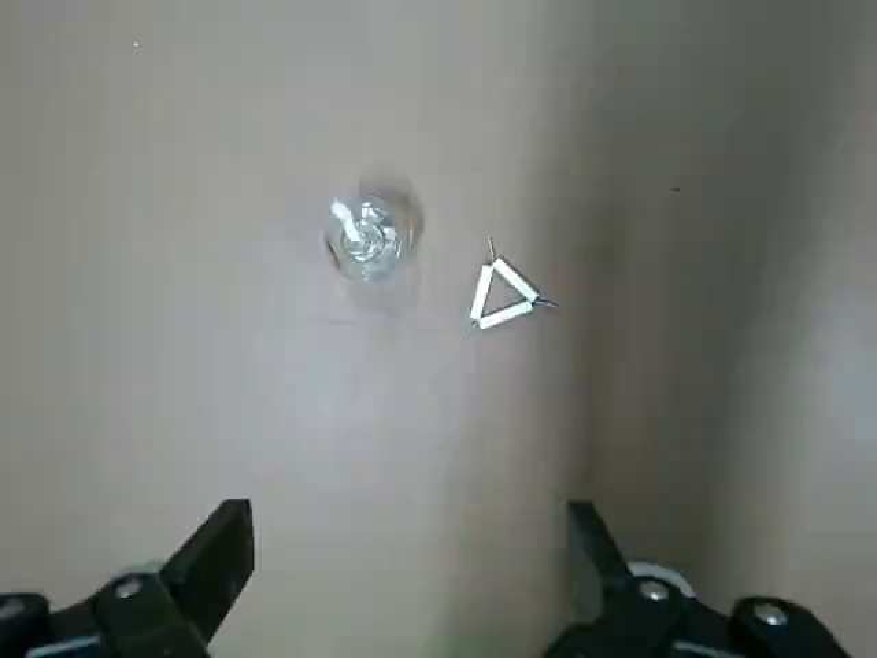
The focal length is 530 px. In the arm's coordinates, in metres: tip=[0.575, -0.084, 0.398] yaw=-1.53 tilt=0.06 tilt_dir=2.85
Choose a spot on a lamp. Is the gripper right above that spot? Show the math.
Lamp: pixel (366, 236)
Where the gripper would land: (447, 314)
Offset right in the picture ≈ -0.082 m
Offset up in the picture ≈ 0.079 m
Picture right, in the arm's axes = (cos(yaw), sin(yaw)) = (cos(-1.53), sin(-1.53)) = (0.041, -0.999)
Picture up, in the arm's axes = (-sin(yaw), cos(yaw)) = (0.999, 0.041)
Move = offset right × picture right + offset up × picture up = -0.082 × (0.041, -0.999) + 0.079 × (0.999, 0.041) = (0.076, 0.085) m
Goal = tip + move = (0.575, -0.084) + (0.076, 0.085) = (0.651, 0.001) m
Length of the move = √(0.076² + 0.085²) = 0.114 m
Lined up (within 0.02 m)? 0.114 ≥ 0.02, so no
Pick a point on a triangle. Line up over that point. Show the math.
Triangle: pixel (500, 295)
Where the gripper would land: (447, 314)
Offset right in the picture ≈ 0.055 m
Offset up in the picture ≈ 0.020 m
Picture right, in the arm's axes = (cos(yaw), sin(yaw)) = (cos(-1.53), sin(-1.53)) = (0.041, -0.999)
Picture up, in the arm's axes = (-sin(yaw), cos(yaw)) = (0.999, 0.041)
Move = offset right × picture right + offset up × picture up = 0.055 × (0.041, -0.999) + 0.020 × (0.999, 0.041) = (0.022, -0.054) m
Goal = tip + move = (0.575, -0.084) + (0.022, -0.054) = (0.597, -0.138) m
Length of the move = √(0.022² + (-0.054)²) = 0.058 m
Lined up before the move (within 0.02 m)? 0.058 ≥ 0.02, so no
